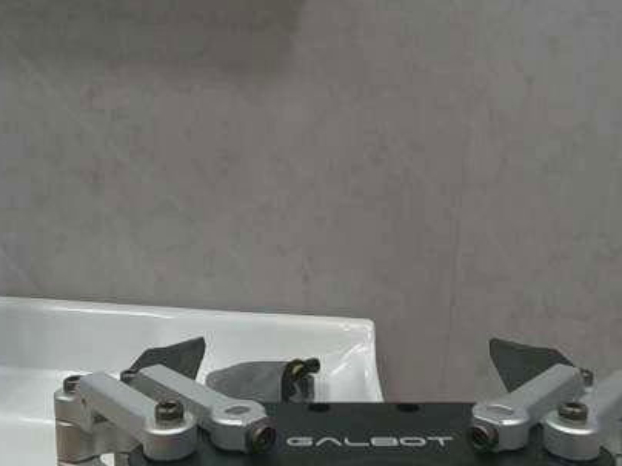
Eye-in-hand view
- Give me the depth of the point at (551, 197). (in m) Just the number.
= 0.626
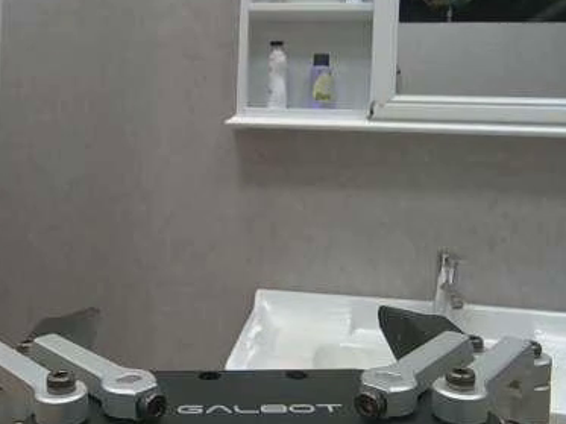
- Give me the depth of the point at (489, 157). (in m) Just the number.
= 1.326
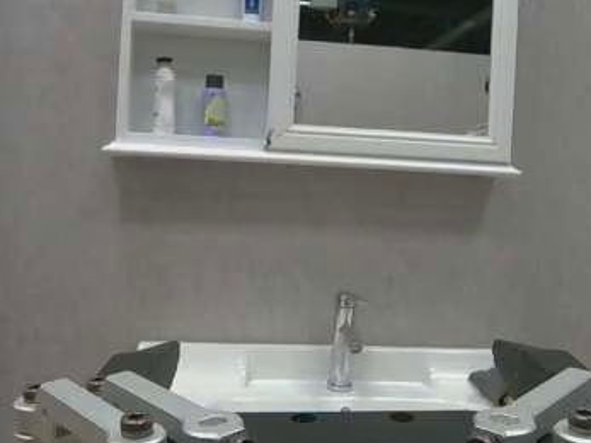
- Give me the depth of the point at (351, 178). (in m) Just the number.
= 1.366
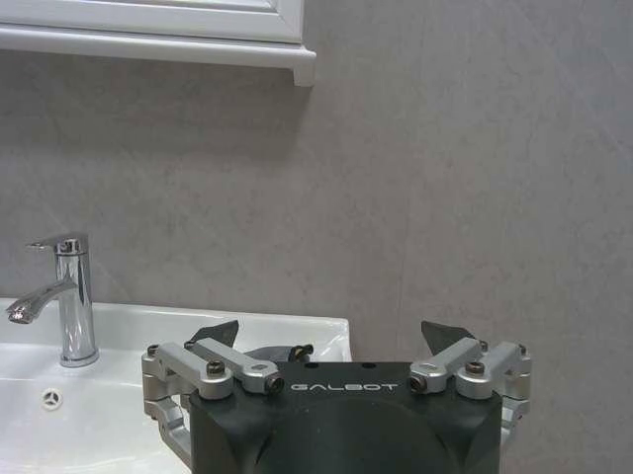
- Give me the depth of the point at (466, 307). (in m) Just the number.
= 0.639
